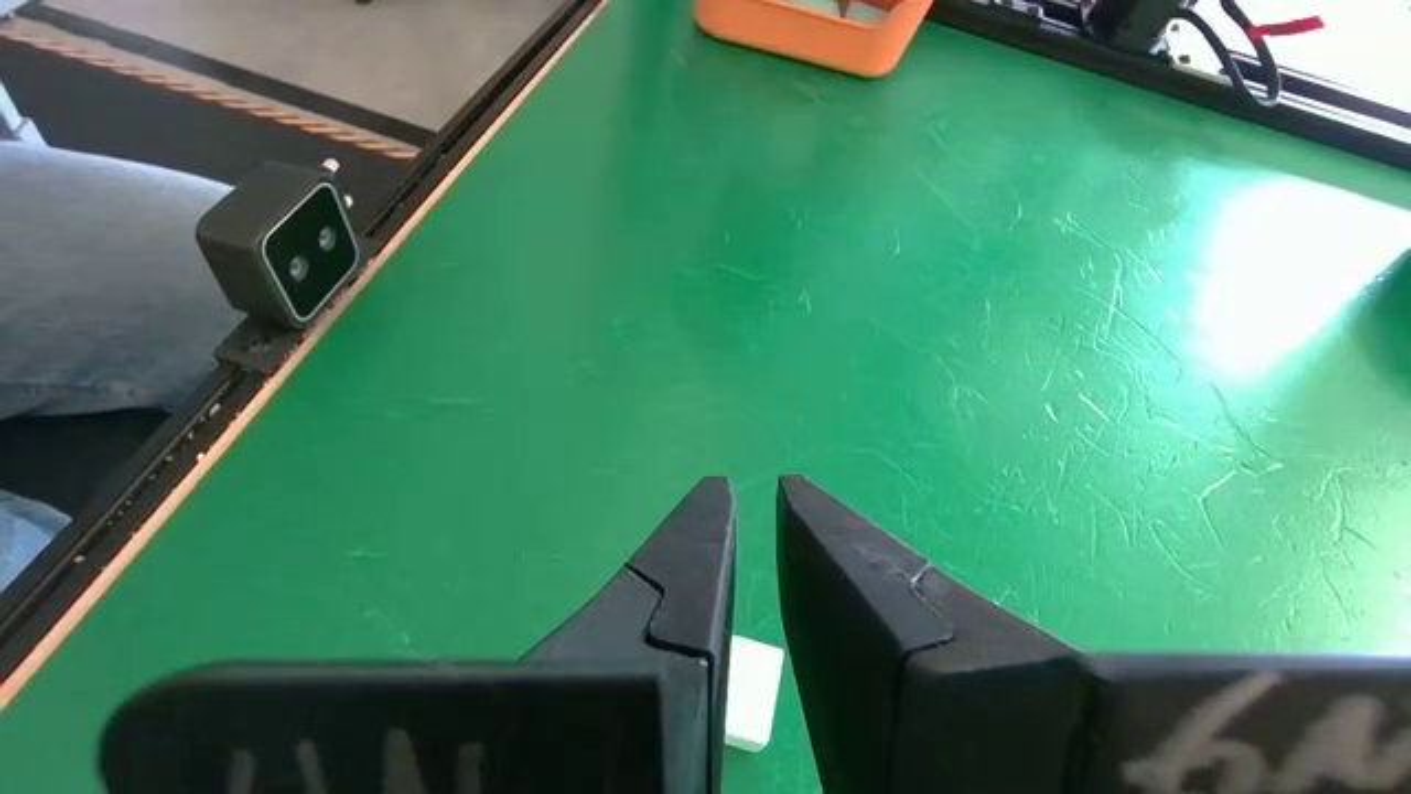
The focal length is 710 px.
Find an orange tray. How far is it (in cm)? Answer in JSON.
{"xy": [849, 45], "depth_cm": 43.9}
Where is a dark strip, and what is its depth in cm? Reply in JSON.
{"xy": [276, 95], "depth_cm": 144.3}
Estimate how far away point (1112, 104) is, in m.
0.50
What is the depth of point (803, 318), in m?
0.33
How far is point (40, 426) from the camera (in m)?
0.45
